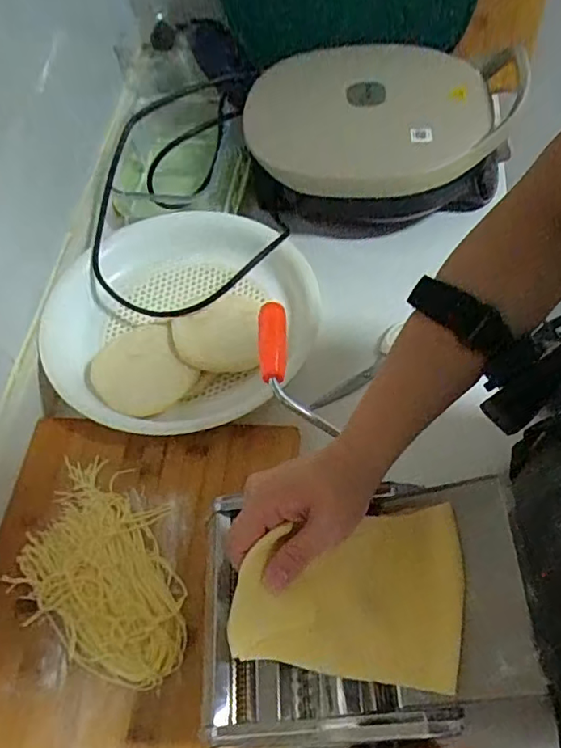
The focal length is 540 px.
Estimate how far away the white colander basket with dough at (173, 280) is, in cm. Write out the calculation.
Edge pixels: (39, 322), (318, 322)
True size ~ 31.4 cm
Size in the image = 318 - 39 = 279 px
Depth = focal length * true size / size in the image = 540 * 31.4 / 279 = 60.8 cm
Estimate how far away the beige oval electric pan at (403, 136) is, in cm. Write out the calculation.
Edge pixels: (243, 105), (520, 105)
True size ~ 35.7 cm
Size in the image = 520 - 243 = 277 px
Depth = focal length * true size / size in the image = 540 * 35.7 / 277 = 69.6 cm
